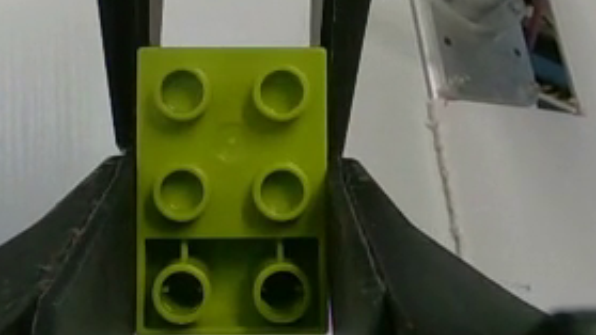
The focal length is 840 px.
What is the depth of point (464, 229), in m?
0.501
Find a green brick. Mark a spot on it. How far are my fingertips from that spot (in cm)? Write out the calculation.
Where the fingertips would meet: pixel (234, 180), depth ≈ 14.9 cm
Green brick: pixel (229, 118), depth ≈ 14.1 cm
Forward = object depth - fingertip depth = 14.1 - 14.9 = -0.8 cm
Right of the fingertips ≈ -0.1 cm
Down from the fingertips ≈ -1.1 cm
Total distance = sqrt(forward^2 + right^2 + down^2) = sqrt((-0.8)^2 + (-0.1)^2 + (-1.1)^2) = 1.4 cm
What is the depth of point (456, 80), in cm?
55.3
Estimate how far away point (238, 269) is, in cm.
14.1
